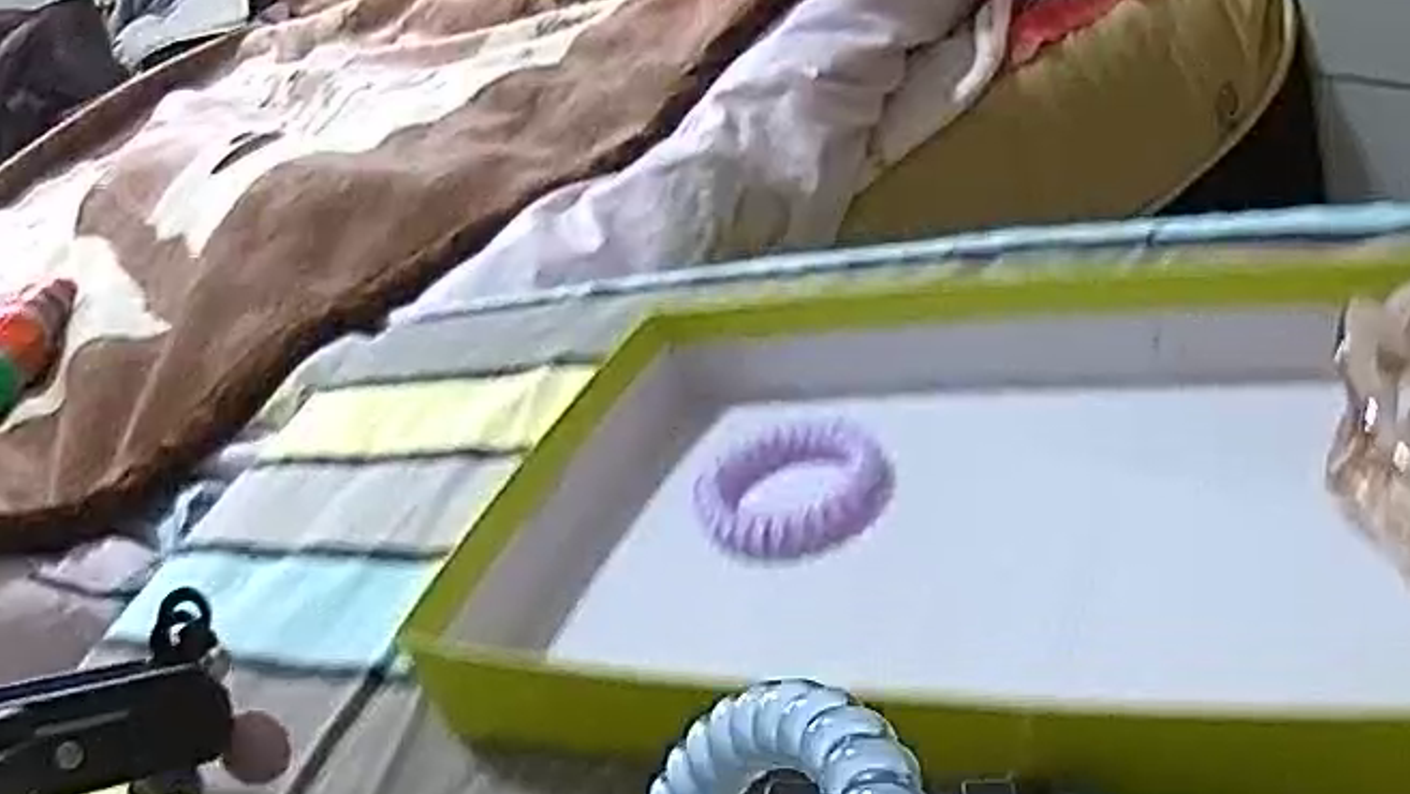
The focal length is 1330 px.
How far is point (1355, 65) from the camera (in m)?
1.032
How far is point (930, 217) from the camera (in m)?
0.905
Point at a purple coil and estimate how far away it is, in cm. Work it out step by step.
Position in the image: (782, 531)
Endpoints: (707, 533), (882, 446)
Size in pixels = √((882 - 707)² + (533 - 446)²) = 195 px
True size ≈ 5.2 cm
Distance = focal length × true size / size in pixels = 1330 × 5.2 / 195 = 35.5 cm
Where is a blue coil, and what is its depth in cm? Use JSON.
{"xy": [782, 724], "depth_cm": 14.0}
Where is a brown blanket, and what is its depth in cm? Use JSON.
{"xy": [269, 192], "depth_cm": 89.1}
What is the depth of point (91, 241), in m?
1.021
